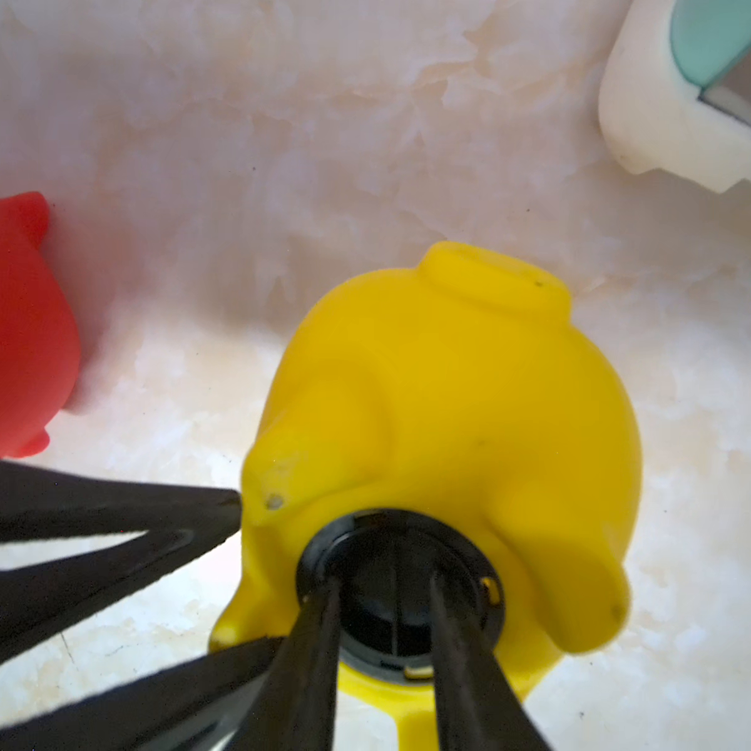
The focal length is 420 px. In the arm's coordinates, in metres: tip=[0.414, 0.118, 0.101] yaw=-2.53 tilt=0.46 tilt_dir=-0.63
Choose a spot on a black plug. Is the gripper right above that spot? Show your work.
Black plug: pixel (402, 542)
Going straight down, the gripper lands at: (386, 601)
Offset right in the picture ~ 0.004 m
Offset up in the picture ~ 0.016 m
Picture right, in the arm's axes = (cos(yaw), sin(yaw)) = (cos(-2.53), sin(-2.53)) = (-0.819, -0.574)
Picture up, in the arm's axes = (-sin(yaw), cos(yaw)) = (0.574, -0.819)
Move = offset right * picture right + offset up * picture up = 0.004 * (-0.819, -0.574) + 0.016 * (0.574, -0.819) = (0.006, -0.015) m
Target = tip + move = (0.414, 0.118) + (0.006, -0.015) = (0.420, 0.103) m
Length of the move = sqrt(0.006**2 + (-0.015)**2) = 0.016 m
Lined up (within 0.02 m)? 0.016 < 0.02, so yes
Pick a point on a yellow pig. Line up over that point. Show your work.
Yellow pig: pixel (447, 390)
Going straight down, the gripper lands at: (386, 601)
Offset right in the picture ~ 0.013 m
Offset up in the picture ~ 0.046 m
Picture right, in the arm's axes = (cos(yaw), sin(yaw)) = (cos(-2.53), sin(-2.53)) = (-0.819, -0.574)
Picture up, in the arm's axes = (-sin(yaw), cos(yaw)) = (0.574, -0.819)
Move = offset right * picture right + offset up * picture up = 0.013 * (-0.819, -0.574) + 0.046 * (0.574, -0.819) = (0.016, -0.045) m
Target = tip + move = (0.414, 0.118) + (0.016, -0.045) = (0.430, 0.073) m
Length of the move = sqrt(0.016**2 + (-0.045)**2) = 0.048 m
Lined up already (within 0.02 m)? 0.048 >= 0.02, so no
